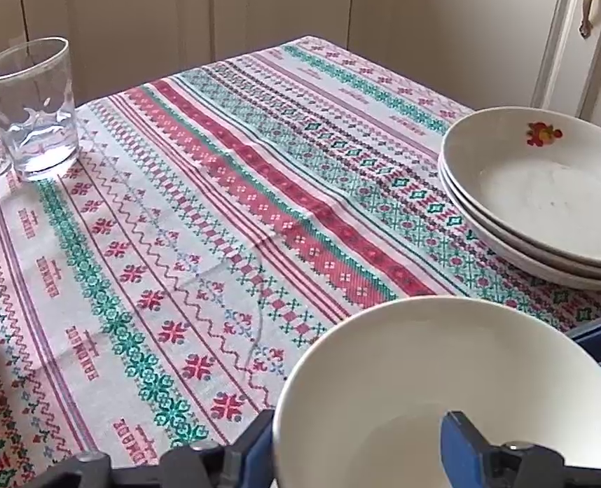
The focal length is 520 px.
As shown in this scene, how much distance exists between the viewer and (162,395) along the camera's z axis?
0.24 m

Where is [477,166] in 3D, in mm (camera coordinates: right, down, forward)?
(124, -57, 354)

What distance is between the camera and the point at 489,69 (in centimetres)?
95.3

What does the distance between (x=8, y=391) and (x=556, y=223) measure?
0.35m

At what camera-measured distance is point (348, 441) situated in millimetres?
160

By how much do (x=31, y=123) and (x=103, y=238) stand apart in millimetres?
120

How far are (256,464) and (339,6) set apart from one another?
4.089 feet

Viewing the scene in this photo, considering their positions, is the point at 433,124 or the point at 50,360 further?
the point at 433,124

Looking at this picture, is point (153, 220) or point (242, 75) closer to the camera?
point (153, 220)

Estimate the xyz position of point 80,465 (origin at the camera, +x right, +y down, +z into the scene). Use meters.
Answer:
(-0.044, 0.041, 0.089)

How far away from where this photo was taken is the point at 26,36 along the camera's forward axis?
800mm

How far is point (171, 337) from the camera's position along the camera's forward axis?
27.0 cm

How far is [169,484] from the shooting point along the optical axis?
87 mm

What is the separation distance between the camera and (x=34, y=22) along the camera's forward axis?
795 mm

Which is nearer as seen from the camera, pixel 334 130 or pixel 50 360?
pixel 50 360

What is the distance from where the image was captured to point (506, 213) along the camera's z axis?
32.6cm

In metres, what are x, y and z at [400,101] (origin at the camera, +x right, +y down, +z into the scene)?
(0.092, -0.138, 0.482)

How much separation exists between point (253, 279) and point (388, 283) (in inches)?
3.06

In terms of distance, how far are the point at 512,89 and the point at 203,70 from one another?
64.9 cm

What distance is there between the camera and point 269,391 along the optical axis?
24.4cm

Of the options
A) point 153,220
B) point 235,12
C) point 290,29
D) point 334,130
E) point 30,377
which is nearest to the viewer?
point 30,377

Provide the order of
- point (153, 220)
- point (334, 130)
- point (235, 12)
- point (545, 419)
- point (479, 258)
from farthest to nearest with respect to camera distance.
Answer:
point (235, 12)
point (334, 130)
point (153, 220)
point (479, 258)
point (545, 419)

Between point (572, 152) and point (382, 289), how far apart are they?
0.689ft
